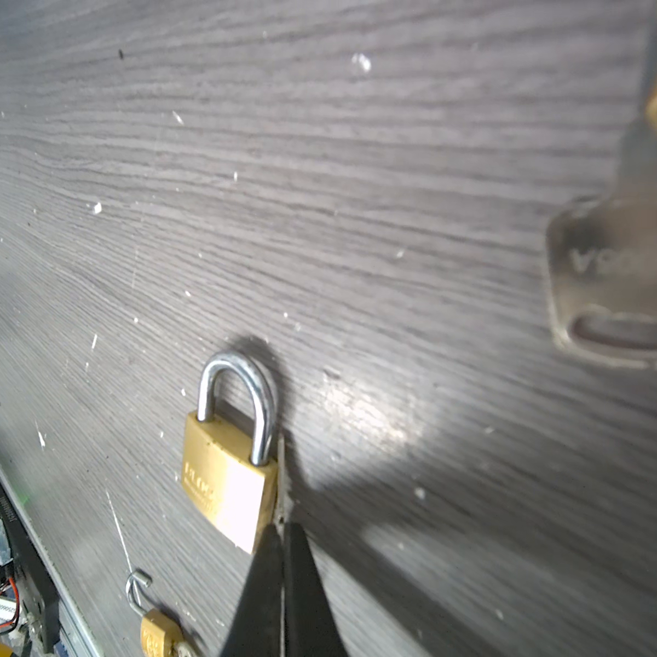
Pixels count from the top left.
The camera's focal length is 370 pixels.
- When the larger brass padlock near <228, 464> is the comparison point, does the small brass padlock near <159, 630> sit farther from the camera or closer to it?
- Farther
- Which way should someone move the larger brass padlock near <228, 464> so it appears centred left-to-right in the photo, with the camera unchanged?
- Right
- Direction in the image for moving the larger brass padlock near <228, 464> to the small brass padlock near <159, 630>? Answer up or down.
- Down
